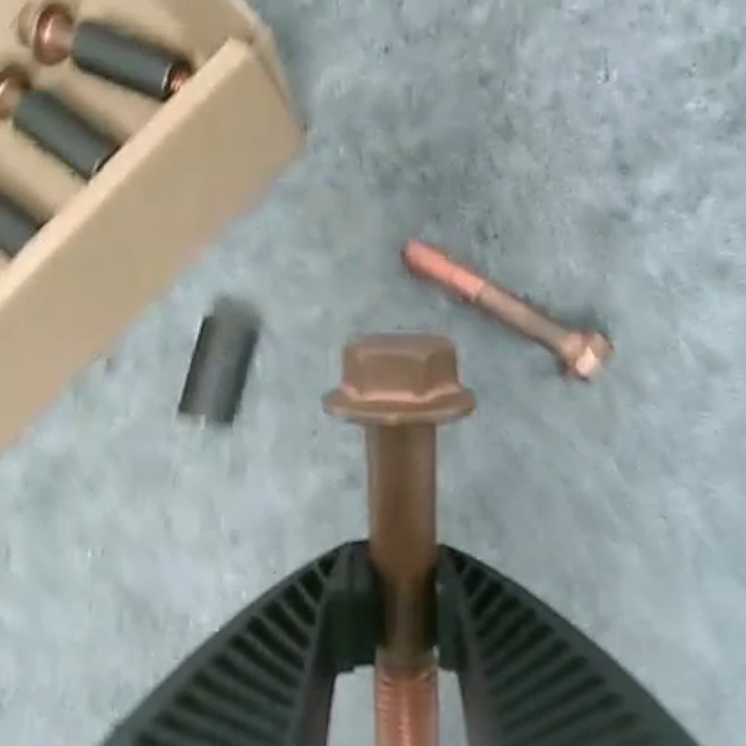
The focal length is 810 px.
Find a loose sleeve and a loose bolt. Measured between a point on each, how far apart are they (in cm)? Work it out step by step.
Loose sleeve: at (221, 359), depth ~ 25.7 cm
Loose bolt: at (503, 309), depth ~ 25.9 cm
Gap across the image ~ 9.1 cm
Depth gap = 25.9 - 25.7 = 0.2 cm
Straight-line distance = sqrt(gap across the image**2 + depth gap**2) = sqrt(9.1**2 + 0.2**2) = 9.1 cm
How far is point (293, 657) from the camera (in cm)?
10.2
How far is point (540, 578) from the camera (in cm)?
26.6
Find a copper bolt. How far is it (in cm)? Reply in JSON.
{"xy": [400, 467], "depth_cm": 11.8}
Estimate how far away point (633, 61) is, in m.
0.27
